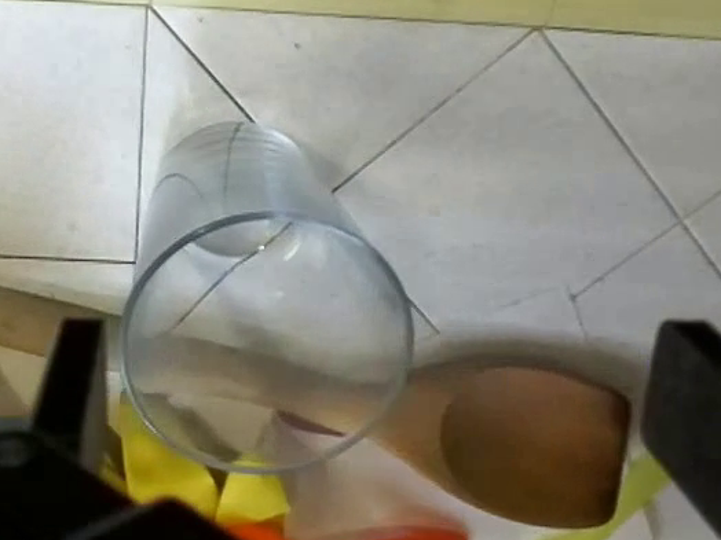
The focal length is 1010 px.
**If I'm looking through this camera, how far away is the spot at (607, 37), in cm? Roughly is fine. Leave out the unit.**
42

**Depth reading at the spot at (193, 17), in cm? Roughly is fine. Leave out the unit.**
38

**What is the depth value of the spot at (577, 212), in cm? Roughly is fine. Leave out the unit.**
45

**How far away from the viewer does the spot at (116, 445) sit, in cm? Roughly is fine. Leave out the unit.**
43

